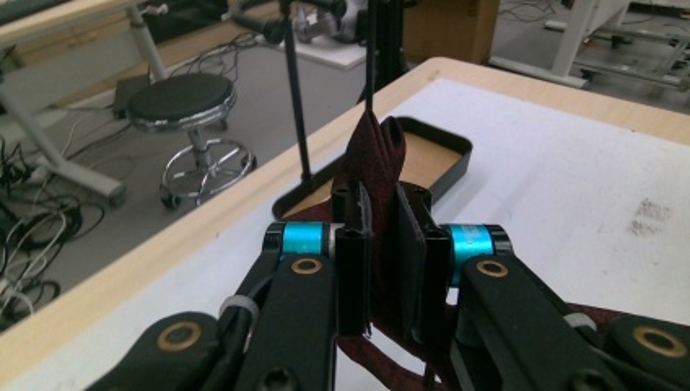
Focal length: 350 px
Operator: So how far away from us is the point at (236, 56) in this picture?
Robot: 7.7 feet
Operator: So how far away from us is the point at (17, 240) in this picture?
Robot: 4.0 feet
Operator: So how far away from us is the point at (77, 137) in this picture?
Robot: 5.7 feet
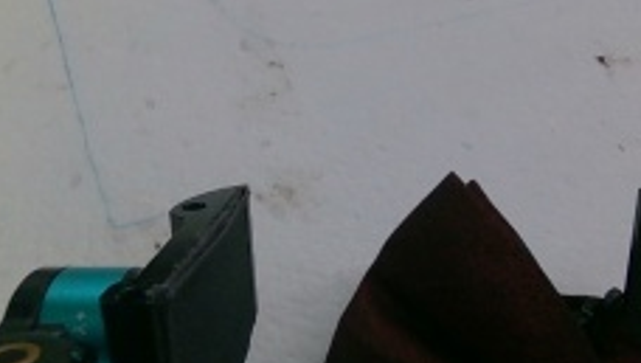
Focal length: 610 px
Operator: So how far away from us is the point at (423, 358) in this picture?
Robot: 0.4 feet
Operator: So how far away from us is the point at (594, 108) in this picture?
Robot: 0.6 feet
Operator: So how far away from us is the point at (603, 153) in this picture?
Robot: 0.6 feet
